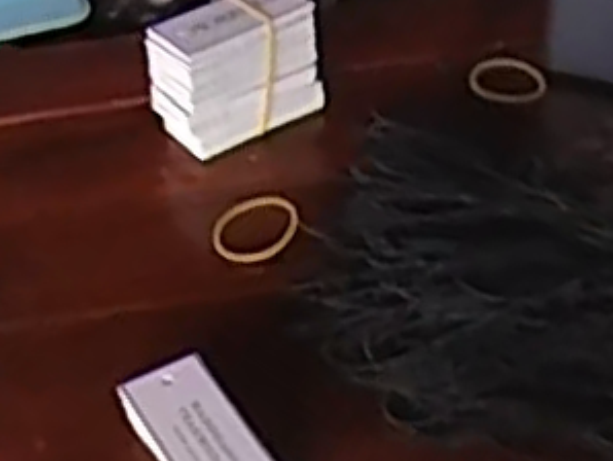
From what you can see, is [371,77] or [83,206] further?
[371,77]

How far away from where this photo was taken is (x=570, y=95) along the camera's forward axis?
0.528 m

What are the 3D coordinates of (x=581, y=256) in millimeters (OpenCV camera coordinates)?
(88, 8, 403)

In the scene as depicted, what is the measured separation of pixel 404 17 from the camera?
59.4 centimetres

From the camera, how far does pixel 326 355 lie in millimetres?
399

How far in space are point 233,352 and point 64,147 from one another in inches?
5.68

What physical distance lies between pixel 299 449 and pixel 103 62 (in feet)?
0.771

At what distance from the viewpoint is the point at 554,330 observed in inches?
15.30

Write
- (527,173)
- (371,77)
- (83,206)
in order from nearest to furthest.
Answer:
(527,173)
(83,206)
(371,77)

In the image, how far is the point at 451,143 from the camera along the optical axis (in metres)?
0.447

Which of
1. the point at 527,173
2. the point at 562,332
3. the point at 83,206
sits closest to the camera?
the point at 562,332

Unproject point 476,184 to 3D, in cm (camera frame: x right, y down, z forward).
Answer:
(5.7, -1.6, 42.8)

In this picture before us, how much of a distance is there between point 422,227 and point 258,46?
0.364ft

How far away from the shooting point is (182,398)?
1.212ft

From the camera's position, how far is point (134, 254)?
1.504 feet

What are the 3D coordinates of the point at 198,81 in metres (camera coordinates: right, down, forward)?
(-0.040, -0.055, 0.473)

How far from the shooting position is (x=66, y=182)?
19.45 inches

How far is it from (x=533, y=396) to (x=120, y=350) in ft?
0.446

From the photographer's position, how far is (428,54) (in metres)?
0.554

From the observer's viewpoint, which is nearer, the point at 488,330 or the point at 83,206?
the point at 488,330

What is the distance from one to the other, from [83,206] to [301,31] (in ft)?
0.353

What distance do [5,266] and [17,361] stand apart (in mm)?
52

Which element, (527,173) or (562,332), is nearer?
(562,332)
